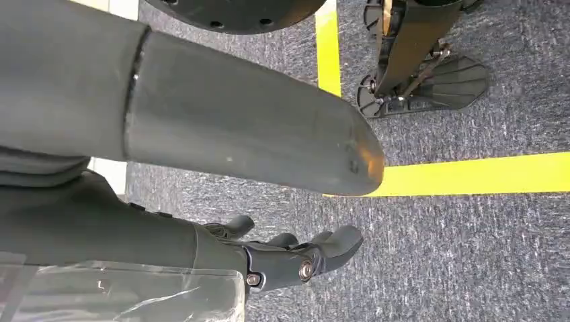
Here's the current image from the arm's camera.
Give the 3D distance separating pixel (529, 186) and pixel (475, 196). (Unit: millimeters)

Approximately 81 millimeters.

Find the depth of pixel (134, 194). (Unit: millimeters)

Approximately 1341 millimeters.

Pixel (134, 194) and pixel (185, 194): distance (millimeters)?

Approximately 397 millimeters.

Which is nearer to us in this shot, pixel (241, 190) or pixel (475, 196)?

Pixel (475, 196).

i need the depth for pixel (185, 194)
(Unit: millimeters)

Approximately 1107 millimeters.

From the camera's point of view, is pixel (282, 215) more than 2000 millimeters away? (Y/N)

N.

How far back from the lens is pixel (167, 174) (millimeters)?

Approximately 1193 millimeters.

Is pixel (529, 186) out past 200 millimeters from the camera? (Y/N)

Y.

